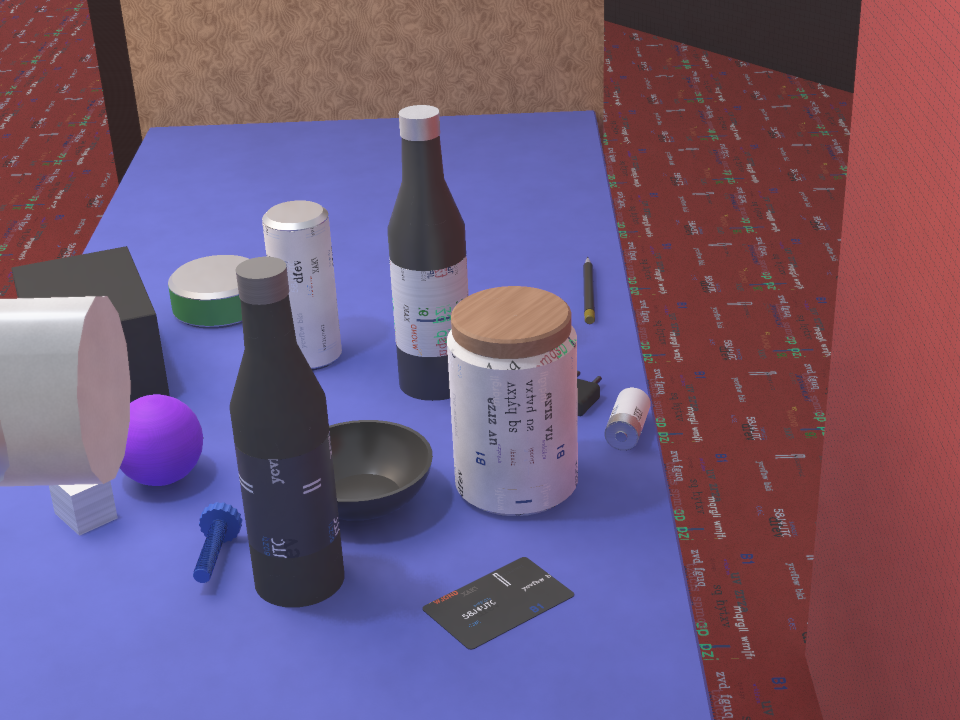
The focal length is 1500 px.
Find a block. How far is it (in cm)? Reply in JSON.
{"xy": [84, 505], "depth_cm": 104.6}
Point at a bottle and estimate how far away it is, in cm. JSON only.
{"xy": [425, 258], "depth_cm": 113.2}
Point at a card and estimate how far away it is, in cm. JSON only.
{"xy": [497, 602], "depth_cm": 96.8}
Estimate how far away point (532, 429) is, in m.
1.012
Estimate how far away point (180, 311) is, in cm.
131.6
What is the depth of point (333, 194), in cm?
156.7
